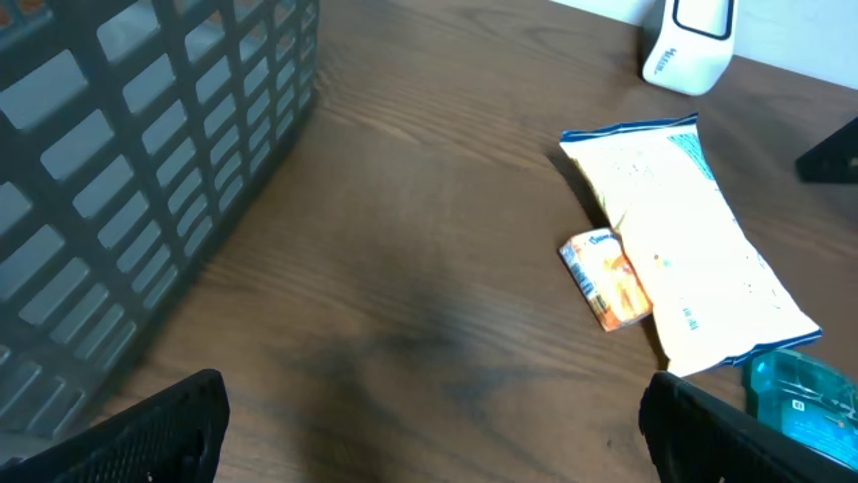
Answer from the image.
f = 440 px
The sideways correction needed to align the end effector with the wipes packet at column 728, row 314 is 21.8 cm to the right.
In this image, the depth of the wipes packet at column 728, row 314 is roughly 31.6 cm.
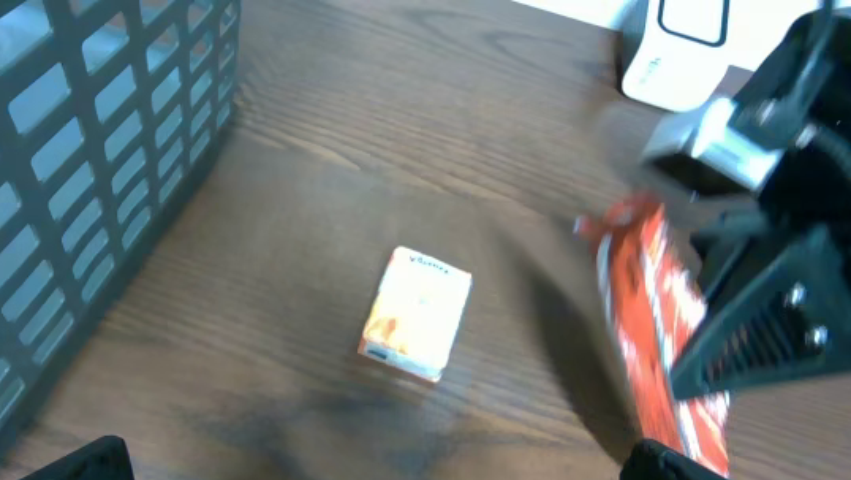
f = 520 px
The sideways correction needed to align the end effector with the orange snack wrapper at column 652, row 300 is 11.9 cm to the right.
In this image, the depth of the orange snack wrapper at column 652, row 300 is roughly 21.7 cm.
